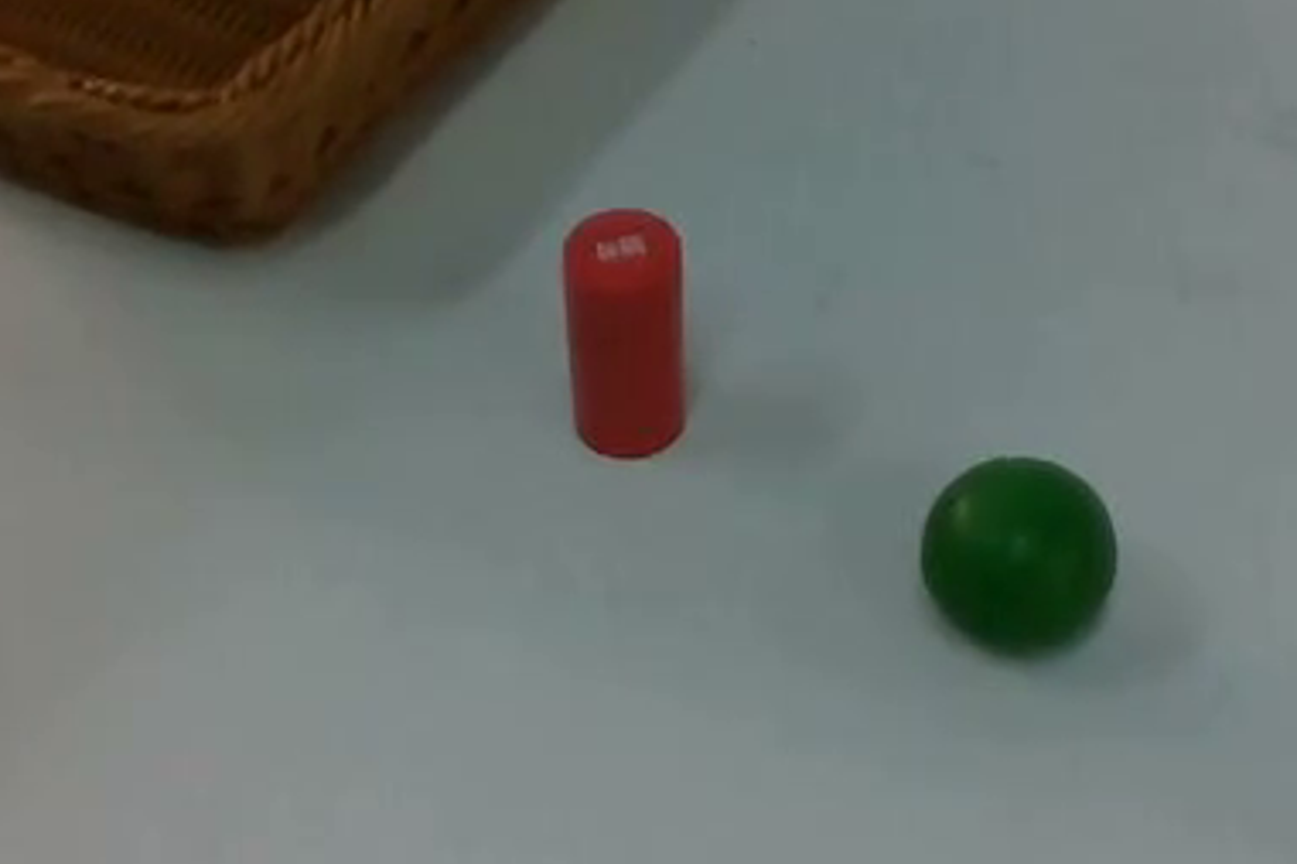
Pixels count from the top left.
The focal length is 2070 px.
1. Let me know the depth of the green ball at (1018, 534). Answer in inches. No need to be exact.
18 inches.
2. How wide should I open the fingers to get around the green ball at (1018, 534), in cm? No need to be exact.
4 centimetres.
